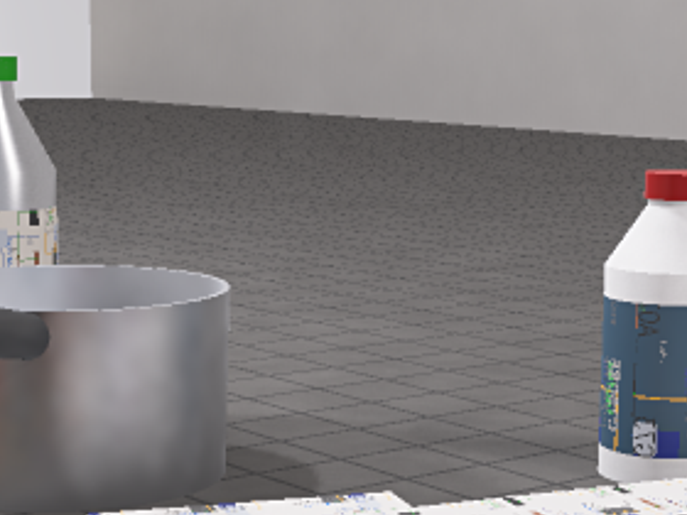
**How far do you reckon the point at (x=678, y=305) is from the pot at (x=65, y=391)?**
11.8 inches

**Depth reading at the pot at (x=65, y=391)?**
33.4 inches

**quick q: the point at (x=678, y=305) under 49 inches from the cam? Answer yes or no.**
Yes

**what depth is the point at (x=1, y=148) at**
40.2 inches

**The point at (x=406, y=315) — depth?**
57.8 inches

